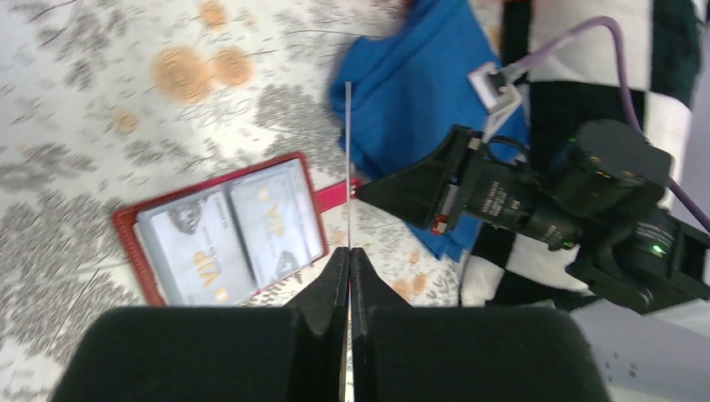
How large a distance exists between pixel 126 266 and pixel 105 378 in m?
0.253

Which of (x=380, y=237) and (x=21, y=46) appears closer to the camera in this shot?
(x=21, y=46)

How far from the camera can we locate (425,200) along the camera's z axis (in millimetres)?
336

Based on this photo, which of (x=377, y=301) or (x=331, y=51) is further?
(x=331, y=51)

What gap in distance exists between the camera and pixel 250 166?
0.984 feet

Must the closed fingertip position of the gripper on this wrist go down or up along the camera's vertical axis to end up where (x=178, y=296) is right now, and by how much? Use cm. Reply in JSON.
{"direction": "down", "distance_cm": 4.6}

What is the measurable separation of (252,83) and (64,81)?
0.406 feet

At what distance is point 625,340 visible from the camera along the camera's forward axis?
0.738 m

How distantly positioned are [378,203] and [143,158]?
0.202m

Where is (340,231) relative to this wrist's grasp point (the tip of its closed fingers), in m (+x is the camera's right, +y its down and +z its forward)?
(-0.015, 0.009, 0.222)

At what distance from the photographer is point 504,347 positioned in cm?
3.1

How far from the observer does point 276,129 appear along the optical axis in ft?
1.027

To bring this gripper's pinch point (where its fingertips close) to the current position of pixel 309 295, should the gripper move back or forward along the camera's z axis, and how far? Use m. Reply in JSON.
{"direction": "back", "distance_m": 0.058}

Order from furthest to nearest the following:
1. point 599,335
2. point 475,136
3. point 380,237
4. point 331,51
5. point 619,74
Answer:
point 599,335 > point 619,74 > point 380,237 > point 331,51 > point 475,136

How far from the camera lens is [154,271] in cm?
25.0

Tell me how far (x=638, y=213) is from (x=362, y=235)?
0.242 meters

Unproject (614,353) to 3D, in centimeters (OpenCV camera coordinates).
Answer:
(54.3, 31.3, 75.1)

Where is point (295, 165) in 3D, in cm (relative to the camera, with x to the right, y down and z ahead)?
(-5.6, -3.6, 32.7)

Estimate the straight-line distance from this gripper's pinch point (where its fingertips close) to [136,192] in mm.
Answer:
176

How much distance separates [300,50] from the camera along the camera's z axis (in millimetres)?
325

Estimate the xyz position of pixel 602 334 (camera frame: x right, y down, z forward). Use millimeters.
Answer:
(528, 279, 766)

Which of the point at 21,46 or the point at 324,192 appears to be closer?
the point at 21,46

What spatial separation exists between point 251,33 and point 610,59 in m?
0.484

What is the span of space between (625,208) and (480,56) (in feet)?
0.970

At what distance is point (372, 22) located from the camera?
1.253 feet

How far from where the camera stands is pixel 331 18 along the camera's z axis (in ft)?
1.136

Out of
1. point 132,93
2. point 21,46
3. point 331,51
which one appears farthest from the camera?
point 331,51
